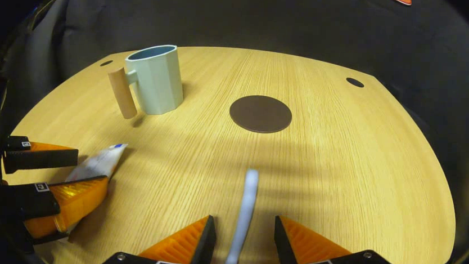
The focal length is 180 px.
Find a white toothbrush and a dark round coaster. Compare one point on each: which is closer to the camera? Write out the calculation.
White toothbrush: pixel (249, 198), depth ~ 15.8 cm
Dark round coaster: pixel (259, 112), depth ~ 26.2 cm
Compare the depths: 15.8 < 26.2
Closer: white toothbrush
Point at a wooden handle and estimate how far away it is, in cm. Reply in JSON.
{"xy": [117, 75], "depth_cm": 15.3}
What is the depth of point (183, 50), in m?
0.486
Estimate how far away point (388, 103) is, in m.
0.344
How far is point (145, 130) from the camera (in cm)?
22.2
